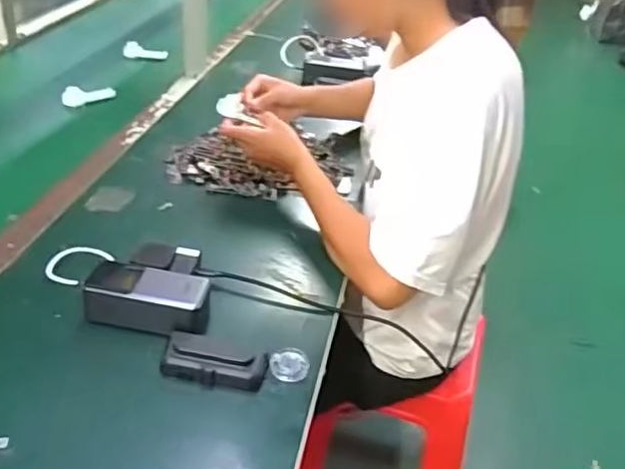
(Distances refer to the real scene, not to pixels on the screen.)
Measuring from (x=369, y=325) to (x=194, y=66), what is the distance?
675 millimetres

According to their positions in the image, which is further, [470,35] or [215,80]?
[215,80]

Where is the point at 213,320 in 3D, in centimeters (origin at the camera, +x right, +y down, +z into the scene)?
(-11.2, 9.8, 69.1)

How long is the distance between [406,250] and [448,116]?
17.3 centimetres

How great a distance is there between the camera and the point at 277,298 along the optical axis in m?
0.729

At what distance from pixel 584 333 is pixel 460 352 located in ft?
4.663

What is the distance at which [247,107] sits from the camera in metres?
0.924

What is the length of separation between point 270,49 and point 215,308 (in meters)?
0.862

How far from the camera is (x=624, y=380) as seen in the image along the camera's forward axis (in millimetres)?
1944

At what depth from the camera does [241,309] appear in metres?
0.707

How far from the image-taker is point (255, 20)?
160.7 centimetres

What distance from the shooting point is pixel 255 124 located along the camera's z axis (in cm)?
90.7

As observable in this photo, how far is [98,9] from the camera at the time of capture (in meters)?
1.630

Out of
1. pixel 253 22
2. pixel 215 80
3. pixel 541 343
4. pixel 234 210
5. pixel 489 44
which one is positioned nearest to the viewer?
pixel 489 44

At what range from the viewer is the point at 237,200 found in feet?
2.949

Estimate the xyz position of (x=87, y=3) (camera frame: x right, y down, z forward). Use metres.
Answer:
(-0.599, -0.613, 1.615)

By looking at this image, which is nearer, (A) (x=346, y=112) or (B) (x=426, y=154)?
(B) (x=426, y=154)

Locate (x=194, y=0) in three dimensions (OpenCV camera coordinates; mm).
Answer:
(-228, -452, 1176)

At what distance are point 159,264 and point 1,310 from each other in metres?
0.177

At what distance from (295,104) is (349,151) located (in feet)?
0.565

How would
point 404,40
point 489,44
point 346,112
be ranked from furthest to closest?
point 346,112
point 404,40
point 489,44

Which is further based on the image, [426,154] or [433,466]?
[433,466]

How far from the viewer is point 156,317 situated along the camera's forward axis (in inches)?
25.88
